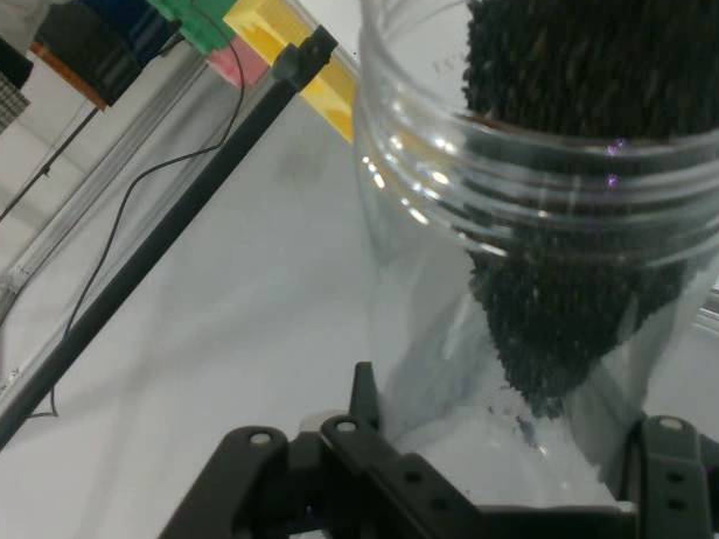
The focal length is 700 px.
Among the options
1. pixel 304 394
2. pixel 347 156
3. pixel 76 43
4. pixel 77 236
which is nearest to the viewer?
pixel 304 394

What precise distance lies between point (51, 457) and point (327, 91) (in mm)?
1161

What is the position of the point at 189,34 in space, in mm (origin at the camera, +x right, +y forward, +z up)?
(-491, 2056, 682)

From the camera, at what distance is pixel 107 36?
2.322 meters

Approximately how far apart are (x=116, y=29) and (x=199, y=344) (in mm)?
1363

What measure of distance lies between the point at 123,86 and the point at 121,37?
186 mm

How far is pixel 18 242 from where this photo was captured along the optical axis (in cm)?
310.8

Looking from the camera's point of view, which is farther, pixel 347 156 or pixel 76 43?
pixel 76 43

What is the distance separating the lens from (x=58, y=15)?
2271 mm

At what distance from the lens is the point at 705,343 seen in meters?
0.719

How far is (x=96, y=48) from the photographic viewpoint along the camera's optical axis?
2321 millimetres

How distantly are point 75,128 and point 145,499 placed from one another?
223.0 cm

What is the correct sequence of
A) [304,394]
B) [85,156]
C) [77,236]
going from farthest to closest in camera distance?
[85,156], [77,236], [304,394]

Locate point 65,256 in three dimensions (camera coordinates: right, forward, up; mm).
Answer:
(-1118, 2714, 51)

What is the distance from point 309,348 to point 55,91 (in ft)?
7.553

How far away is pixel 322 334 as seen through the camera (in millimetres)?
1188

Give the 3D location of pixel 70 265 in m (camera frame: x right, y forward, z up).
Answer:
(-1.051, 2.592, 0.015)

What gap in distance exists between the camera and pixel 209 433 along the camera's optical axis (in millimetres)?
1234

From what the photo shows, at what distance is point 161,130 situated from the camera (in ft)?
9.057

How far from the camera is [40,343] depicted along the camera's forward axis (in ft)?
7.579

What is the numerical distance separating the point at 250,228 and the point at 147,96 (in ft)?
6.040

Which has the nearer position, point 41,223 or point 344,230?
point 344,230

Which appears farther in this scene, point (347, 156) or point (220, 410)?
point (347, 156)
